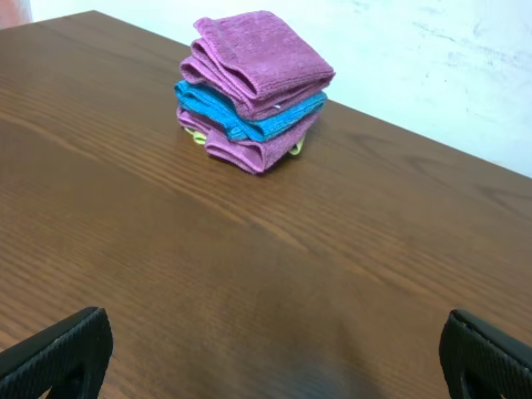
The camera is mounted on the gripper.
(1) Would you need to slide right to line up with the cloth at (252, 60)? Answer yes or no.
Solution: no
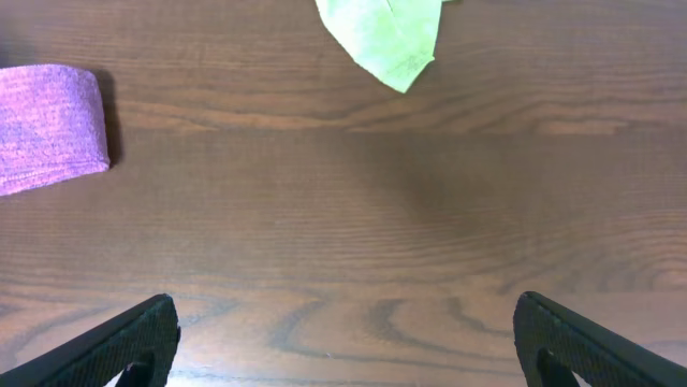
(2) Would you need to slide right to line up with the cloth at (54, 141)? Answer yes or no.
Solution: no
